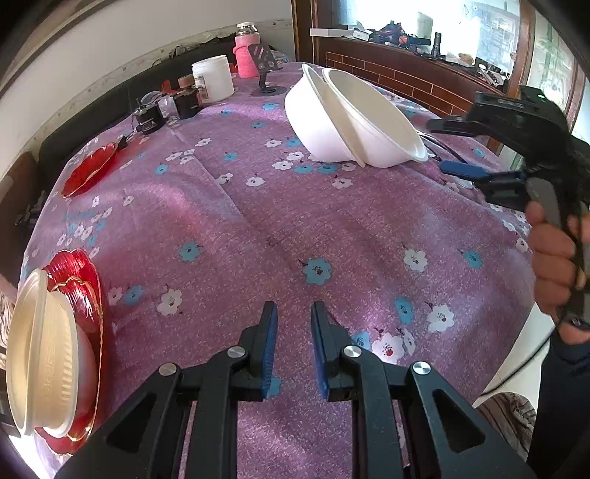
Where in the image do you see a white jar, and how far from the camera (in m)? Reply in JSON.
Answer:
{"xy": [213, 78], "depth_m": 0.369}

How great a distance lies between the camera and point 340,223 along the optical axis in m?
0.199

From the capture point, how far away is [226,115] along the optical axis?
35.0 cm

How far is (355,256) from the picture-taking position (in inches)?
7.03

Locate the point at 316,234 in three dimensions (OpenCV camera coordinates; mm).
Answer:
(19, -12, 193)

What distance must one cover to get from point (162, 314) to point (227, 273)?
0.220ft

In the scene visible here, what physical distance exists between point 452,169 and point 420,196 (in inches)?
2.07

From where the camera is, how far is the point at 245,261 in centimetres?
18.0

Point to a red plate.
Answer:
(83, 279)

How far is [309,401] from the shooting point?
118 mm

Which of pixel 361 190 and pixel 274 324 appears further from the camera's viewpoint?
pixel 361 190

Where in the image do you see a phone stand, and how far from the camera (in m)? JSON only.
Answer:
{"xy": [266, 70], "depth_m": 0.375}

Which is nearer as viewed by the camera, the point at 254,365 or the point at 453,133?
the point at 254,365

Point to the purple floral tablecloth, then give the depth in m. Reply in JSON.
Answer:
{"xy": [295, 228], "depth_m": 0.198}

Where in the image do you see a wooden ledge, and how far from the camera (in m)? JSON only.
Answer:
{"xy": [405, 70], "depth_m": 0.689}

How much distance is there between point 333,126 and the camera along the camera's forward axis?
0.554 ft

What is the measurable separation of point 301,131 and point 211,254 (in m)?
0.141

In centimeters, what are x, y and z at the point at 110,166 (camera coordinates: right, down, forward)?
(-35.5, -15.8, 30.7)

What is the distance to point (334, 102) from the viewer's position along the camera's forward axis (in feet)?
0.545

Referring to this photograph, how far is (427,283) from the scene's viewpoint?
0.525ft

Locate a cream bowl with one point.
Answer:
(40,349)

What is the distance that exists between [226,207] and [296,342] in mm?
143
